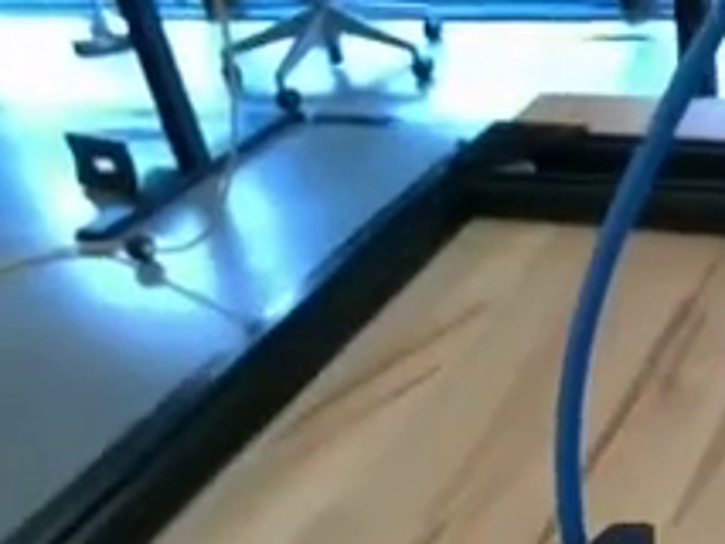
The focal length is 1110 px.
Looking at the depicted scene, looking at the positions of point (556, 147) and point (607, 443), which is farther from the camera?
point (556, 147)

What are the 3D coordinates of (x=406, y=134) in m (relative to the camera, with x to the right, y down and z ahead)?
(0.131, -0.364, 3.053)

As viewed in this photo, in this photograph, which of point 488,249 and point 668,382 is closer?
point 668,382

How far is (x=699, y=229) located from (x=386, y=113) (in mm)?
2684

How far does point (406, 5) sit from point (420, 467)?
334.0cm

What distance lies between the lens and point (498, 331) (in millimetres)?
504

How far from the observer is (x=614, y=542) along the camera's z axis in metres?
0.094

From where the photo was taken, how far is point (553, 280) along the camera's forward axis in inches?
20.99

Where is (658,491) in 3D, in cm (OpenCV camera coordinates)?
(10.5, 7.8, 38.0)

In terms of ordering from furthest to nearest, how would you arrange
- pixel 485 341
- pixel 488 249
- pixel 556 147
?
pixel 556 147 → pixel 488 249 → pixel 485 341

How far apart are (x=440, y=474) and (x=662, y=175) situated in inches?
9.66

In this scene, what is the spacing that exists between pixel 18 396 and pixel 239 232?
0.665 meters

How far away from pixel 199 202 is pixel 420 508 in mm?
2568

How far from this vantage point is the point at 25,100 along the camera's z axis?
3.884 meters

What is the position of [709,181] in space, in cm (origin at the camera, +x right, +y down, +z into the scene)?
(18.1, -4.9, 56.5)

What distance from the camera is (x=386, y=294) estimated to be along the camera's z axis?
552 millimetres

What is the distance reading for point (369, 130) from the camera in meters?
3.132

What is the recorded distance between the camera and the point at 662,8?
11.126 feet

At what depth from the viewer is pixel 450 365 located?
1.598 ft

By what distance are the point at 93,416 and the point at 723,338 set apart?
1.817 m

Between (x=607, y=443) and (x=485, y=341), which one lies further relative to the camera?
(x=485, y=341)

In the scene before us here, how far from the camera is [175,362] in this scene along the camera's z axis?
2.254 meters

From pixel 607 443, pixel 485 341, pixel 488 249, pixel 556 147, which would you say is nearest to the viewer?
pixel 607 443
